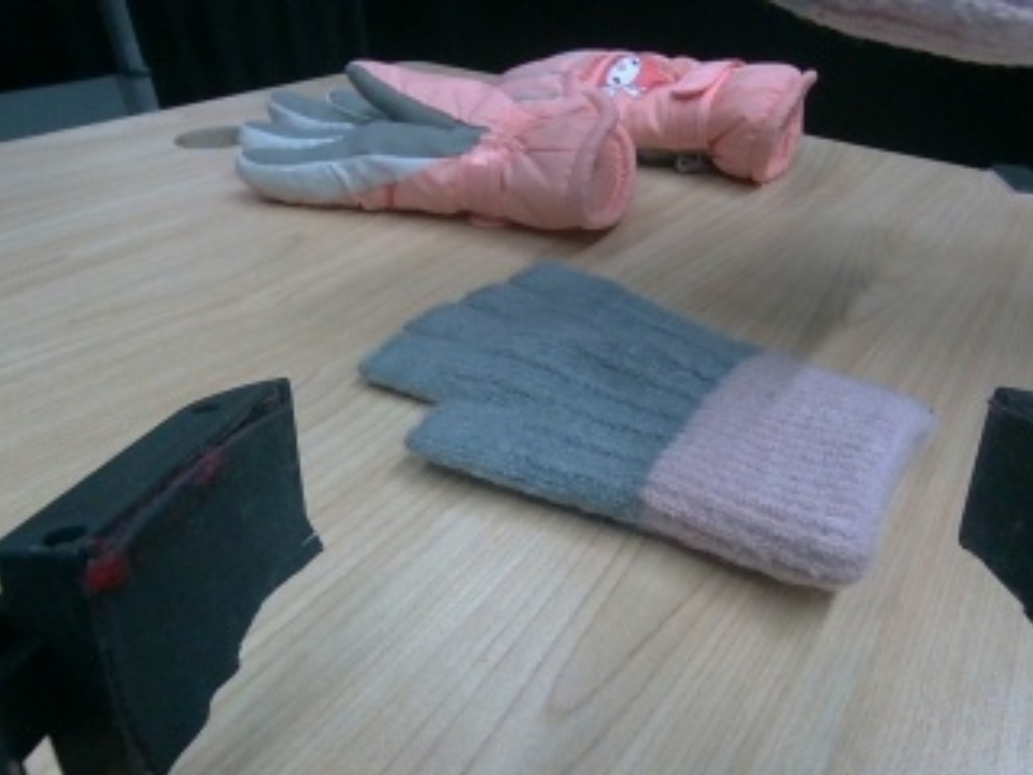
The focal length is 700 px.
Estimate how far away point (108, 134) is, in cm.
43.5
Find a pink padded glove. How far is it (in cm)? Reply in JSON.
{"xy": [718, 108], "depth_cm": 36.6}
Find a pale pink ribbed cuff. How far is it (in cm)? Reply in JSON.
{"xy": [776, 476], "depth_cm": 16.6}
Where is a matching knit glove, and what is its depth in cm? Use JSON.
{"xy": [618, 411], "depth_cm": 19.4}
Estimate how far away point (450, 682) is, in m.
0.141
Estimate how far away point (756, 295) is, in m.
0.281
